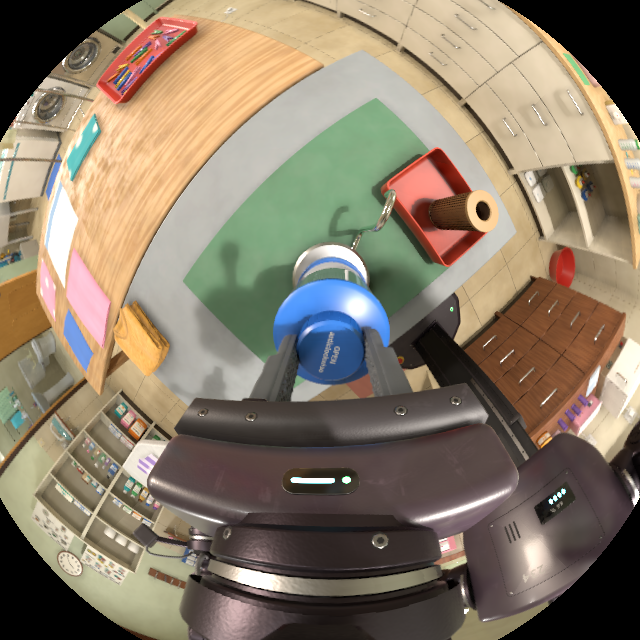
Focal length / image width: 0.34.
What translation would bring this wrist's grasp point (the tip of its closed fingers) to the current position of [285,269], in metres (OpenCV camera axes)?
(-0.069, -0.107, 0.218)

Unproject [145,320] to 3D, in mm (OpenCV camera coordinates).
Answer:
(-428, 1, 423)

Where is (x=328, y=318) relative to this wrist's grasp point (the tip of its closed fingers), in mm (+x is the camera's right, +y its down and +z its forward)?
(-3, -19, -20)

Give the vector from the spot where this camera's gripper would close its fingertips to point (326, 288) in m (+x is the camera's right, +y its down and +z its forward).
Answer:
(-0.004, -0.040, -0.010)

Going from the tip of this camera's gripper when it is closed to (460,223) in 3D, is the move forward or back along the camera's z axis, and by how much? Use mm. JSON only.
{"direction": "forward", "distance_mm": 85}

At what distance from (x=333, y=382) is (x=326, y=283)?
8.4cm

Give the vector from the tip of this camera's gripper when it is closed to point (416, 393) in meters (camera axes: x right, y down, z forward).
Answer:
(0.026, 0.009, -0.092)

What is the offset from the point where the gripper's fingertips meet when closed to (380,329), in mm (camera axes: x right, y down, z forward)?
(37, -11, -1)

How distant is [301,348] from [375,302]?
0.204 ft

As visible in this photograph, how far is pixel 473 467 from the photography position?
38mm

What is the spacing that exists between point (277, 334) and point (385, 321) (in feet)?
0.272

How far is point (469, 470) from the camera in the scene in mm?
38

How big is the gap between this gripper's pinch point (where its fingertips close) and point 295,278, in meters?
0.222

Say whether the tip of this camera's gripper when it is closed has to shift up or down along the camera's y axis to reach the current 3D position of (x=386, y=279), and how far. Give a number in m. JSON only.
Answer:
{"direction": "up", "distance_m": 0.090}

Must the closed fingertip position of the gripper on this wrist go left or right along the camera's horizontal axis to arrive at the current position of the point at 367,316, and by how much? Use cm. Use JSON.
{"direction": "right", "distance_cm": 2.6}

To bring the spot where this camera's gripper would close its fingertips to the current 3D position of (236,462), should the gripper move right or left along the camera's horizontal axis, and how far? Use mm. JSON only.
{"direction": "left", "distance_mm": 32}

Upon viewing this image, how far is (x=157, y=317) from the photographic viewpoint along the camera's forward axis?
438mm

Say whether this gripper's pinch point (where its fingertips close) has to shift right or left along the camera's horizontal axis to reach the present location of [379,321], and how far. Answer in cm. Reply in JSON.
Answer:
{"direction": "right", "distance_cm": 3.6}

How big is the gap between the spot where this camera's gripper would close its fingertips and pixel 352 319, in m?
0.024

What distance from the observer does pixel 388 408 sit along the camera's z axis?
0.066 metres
